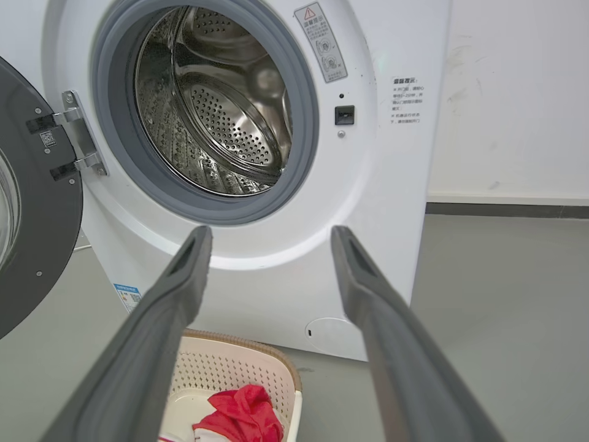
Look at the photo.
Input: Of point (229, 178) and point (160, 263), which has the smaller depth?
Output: point (160, 263)
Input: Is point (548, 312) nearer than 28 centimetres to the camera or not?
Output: no
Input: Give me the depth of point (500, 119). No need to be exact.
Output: ~85 centimetres
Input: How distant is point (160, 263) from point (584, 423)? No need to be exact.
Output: ~77 centimetres
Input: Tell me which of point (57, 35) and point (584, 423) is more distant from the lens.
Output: point (584, 423)
